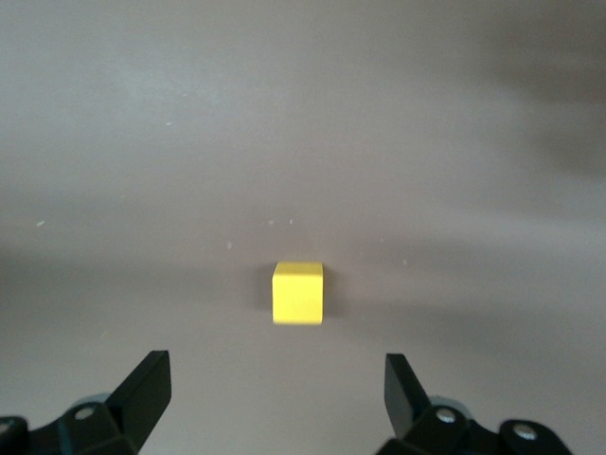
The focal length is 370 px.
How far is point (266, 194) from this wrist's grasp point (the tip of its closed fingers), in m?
0.249

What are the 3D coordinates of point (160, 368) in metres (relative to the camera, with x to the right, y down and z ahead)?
(-0.056, 0.054, 0.140)

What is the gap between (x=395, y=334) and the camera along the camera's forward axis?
411 mm

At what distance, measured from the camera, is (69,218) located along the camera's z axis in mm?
411

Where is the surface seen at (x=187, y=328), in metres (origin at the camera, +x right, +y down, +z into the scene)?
(-0.137, 0.116, 0.427)

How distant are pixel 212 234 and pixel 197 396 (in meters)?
0.204

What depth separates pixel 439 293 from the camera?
1.309 ft

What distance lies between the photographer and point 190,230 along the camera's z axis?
0.404m

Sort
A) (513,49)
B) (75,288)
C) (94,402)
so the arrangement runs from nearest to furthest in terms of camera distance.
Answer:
(94,402) < (513,49) < (75,288)

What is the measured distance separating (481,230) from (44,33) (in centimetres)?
49.7

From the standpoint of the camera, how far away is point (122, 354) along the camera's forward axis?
43.9 centimetres

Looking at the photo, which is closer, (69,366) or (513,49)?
(513,49)

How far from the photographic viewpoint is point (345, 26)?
0.355 m

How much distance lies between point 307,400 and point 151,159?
12.91 inches

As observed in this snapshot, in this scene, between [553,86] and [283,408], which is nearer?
[553,86]

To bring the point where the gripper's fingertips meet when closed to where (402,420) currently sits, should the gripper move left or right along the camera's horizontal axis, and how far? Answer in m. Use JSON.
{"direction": "right", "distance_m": 0.043}

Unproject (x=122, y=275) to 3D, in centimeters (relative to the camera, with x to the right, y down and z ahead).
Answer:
(-21.0, 5.3, 42.0)

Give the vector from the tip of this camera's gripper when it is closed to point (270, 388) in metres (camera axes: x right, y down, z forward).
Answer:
(-0.031, 0.130, 0.271)

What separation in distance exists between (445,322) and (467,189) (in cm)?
14.8

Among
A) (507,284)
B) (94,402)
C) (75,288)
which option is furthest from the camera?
(75,288)

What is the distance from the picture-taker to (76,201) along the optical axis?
40.7 centimetres

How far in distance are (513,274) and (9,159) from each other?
1.854 feet

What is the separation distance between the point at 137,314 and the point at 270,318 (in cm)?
15.7

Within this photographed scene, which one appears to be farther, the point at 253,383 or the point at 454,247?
the point at 253,383

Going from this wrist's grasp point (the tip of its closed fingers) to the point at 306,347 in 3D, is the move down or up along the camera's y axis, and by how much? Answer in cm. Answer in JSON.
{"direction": "down", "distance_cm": 7.7}

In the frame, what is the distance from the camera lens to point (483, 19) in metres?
0.346

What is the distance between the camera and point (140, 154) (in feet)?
1.287
